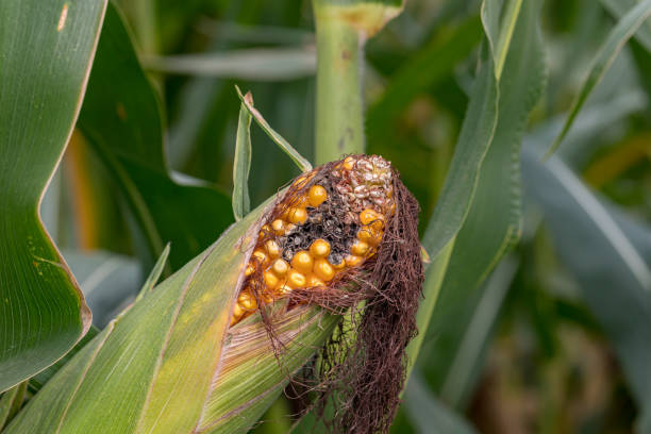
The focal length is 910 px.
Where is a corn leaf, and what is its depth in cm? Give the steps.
Pixel: (240, 64)
Edge pixels: (145, 64), (315, 64)
Apparent size = 315 − 145 = 170 px
True size ≈ 12.3 cm
Depth = focal length × true size ÷ apparent size = 910 × 12.3 ÷ 170 = 65.8 cm
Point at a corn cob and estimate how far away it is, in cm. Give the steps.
Pixel: (318, 232)
Edge pixels: (231, 319), (388, 164)
Apparent size = √((388 − 231)² + (319 − 164)²) = 221 px
True size ≈ 7.6 cm
Depth = focal length × true size ÷ apparent size = 910 × 7.6 ÷ 221 = 31.3 cm
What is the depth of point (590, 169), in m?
0.893
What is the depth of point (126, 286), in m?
0.557
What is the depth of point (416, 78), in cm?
57.6
